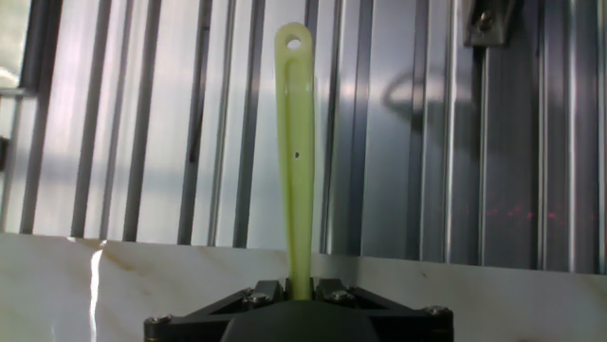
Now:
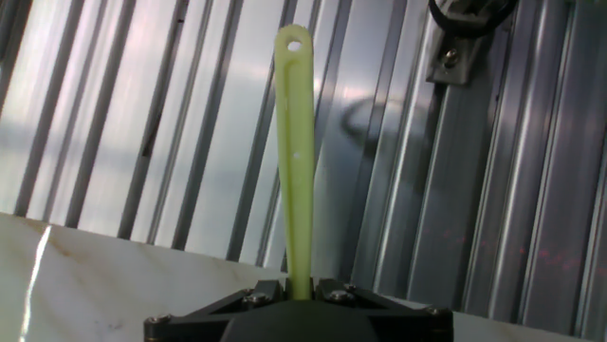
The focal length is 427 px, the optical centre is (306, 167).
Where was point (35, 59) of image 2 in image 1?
[70, 83]
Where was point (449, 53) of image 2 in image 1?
[483, 15]
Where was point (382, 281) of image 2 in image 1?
[451, 254]
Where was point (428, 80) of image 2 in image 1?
[465, 44]
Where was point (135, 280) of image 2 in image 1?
[200, 287]
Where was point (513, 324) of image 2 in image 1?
[593, 279]
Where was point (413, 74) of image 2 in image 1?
[449, 41]
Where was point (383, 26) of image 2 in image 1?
out of view
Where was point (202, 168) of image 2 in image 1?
[250, 167]
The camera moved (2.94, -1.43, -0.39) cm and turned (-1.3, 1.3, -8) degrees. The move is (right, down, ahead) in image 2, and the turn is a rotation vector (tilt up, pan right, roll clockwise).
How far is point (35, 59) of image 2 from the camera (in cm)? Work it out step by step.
In image 1: (70, 83)
Lens distortion: small
Without the rotation = (70, 83) rotated by (1.3, -1.3, 8) degrees = (71, 38)
Parallax in x = 71 - 35 = 36 px
Pixels from centre = 71 - 306 = -235 px
Depth = (focal length * move right - pixels from centre * move ahead) / parallax = (427 * 2.94 - (-235) * (-0.39)) / 36 = (1255.38 - 91.65) / 36 = 1163.73 / 36 = 32.3 cm
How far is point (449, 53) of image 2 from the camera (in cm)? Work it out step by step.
In image 1: (483, 15)
Lens distortion: small
Without the rotation = (483, 15) rotated by (1.3, -1.3, 8) degrees = (493, 31)
Parallax in x = 493 - 449 = 44 px
Pixels from centre = 493 - 306 = 187 px
Depth = (focal length * move right - pixels from centre * move ahead) / parallax = (427 * 2.94 - 187 * (-0.39)) / 44 = (1255.38 - (-72.93)) / 44 = 1328.31 / 44 = 30.2 cm
